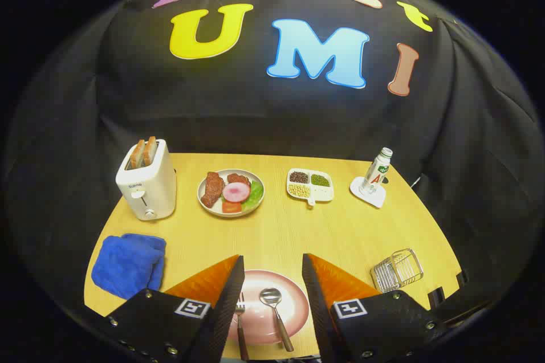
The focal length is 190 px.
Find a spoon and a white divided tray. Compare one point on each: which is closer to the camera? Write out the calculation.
Spoon: at (271, 297), depth ≈ 32.2 cm
White divided tray: at (322, 193), depth ≈ 61.4 cm
Compare the depths: 32.2 < 61.4
Answer: spoon
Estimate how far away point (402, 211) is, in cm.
59.5
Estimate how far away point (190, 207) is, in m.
0.511
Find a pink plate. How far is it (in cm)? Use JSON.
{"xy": [259, 318], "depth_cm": 27.8}
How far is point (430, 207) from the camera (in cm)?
77.4
